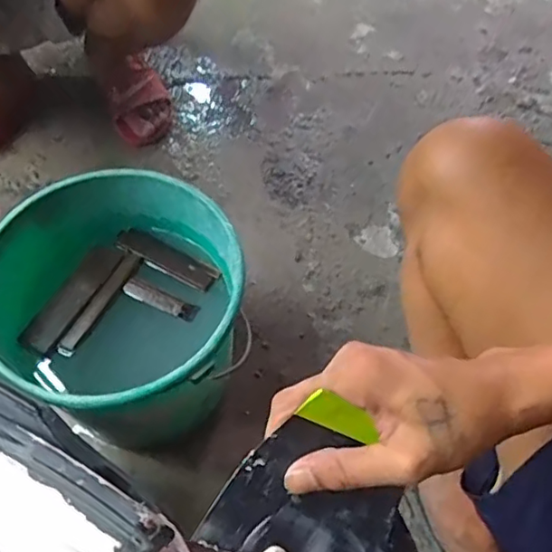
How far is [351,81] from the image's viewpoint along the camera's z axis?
3.794ft

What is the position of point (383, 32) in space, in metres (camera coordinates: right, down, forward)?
(0.226, -0.515, 1.221)

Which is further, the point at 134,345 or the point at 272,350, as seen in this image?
the point at 272,350

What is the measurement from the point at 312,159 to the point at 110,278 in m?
0.47

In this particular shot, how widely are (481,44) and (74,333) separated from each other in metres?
1.03

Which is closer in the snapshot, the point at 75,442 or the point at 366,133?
the point at 75,442

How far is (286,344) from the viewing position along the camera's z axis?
83.6 centimetres

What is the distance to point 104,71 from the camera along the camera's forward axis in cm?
103.7

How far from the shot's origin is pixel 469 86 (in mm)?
1155

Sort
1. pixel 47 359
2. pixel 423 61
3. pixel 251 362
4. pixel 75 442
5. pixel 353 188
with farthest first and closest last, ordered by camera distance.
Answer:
pixel 423 61
pixel 353 188
pixel 251 362
pixel 47 359
pixel 75 442

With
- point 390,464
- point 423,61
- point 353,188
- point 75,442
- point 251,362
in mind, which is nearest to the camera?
point 390,464

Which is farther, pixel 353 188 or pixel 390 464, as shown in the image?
pixel 353 188

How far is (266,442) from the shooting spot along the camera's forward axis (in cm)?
30.3

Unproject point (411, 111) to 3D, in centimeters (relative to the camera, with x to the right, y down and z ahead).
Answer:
(25.6, -31.1, 109.4)

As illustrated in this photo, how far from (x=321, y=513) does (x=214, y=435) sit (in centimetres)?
45.9

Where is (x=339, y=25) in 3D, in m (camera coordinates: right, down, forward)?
(0.141, -0.554, 1.279)

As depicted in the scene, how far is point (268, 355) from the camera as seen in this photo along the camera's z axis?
827 mm

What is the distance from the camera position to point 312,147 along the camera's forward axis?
1.04m

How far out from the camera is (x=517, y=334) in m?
0.41

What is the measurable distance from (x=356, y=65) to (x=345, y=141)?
22.8 cm

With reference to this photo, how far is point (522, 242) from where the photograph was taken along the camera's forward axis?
1.327 feet

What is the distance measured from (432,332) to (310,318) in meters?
0.38

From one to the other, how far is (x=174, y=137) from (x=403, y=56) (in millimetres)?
487
